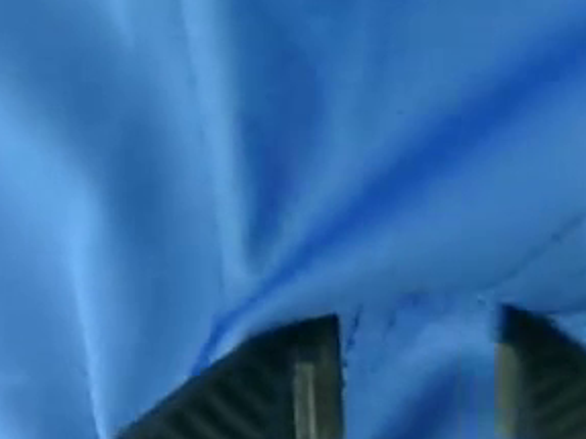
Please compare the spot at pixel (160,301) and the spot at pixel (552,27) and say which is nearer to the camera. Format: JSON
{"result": "spot at pixel (552,27)"}
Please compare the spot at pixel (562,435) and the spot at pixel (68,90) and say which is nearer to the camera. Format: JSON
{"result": "spot at pixel (562,435)"}
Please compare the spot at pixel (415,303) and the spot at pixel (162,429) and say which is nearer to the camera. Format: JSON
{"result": "spot at pixel (162,429)"}
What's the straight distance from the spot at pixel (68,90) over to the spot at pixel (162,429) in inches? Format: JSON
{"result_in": 1.9}
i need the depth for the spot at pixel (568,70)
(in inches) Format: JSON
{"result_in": 4.5}
